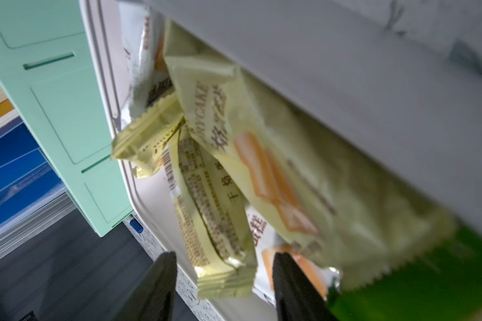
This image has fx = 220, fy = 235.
left/right + up/down from the gripper's centerline to the pale yellow packet at column 209, row 200
Answer in a sentence.
Answer:
Relative to where the gripper currently aims, the pale yellow packet at column 209, row 200 lies 0.8 cm left and 2.2 cm up.
Tell me the along-axis distance from the gripper's tips to the pale yellow packet at column 209, row 200. Answer in a sentence.
Answer:
The forward offset of the pale yellow packet at column 209, row 200 from the gripper's fingertips along the approach axis is 1.2 cm.
